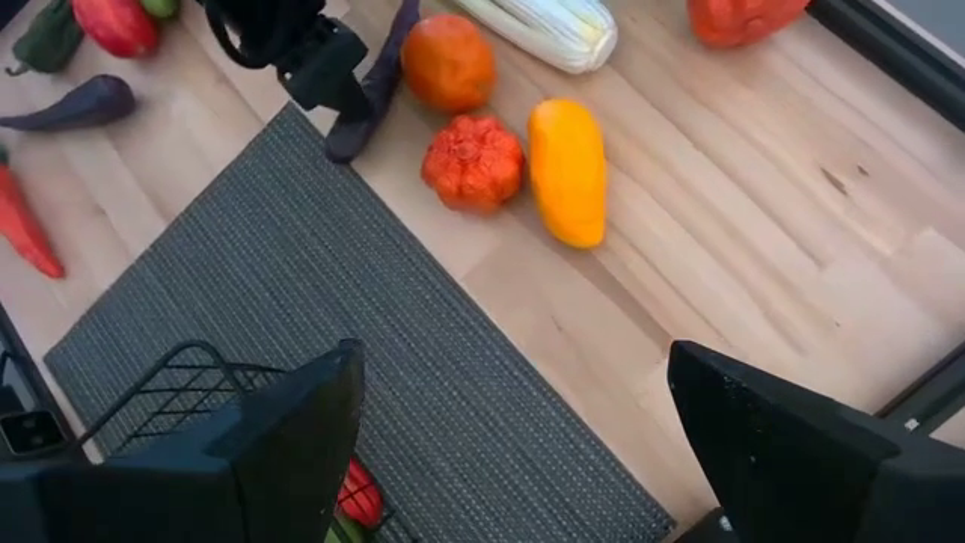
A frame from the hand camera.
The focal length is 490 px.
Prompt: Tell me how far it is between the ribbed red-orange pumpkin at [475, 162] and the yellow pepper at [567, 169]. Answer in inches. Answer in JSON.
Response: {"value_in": 2.6}

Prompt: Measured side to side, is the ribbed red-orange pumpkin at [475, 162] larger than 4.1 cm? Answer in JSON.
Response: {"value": true}

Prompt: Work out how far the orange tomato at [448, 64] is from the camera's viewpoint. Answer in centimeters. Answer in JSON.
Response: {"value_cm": 36.6}

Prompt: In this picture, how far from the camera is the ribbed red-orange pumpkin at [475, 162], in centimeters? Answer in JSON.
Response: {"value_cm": 36.0}

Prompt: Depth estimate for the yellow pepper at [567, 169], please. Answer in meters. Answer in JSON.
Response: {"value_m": 0.352}

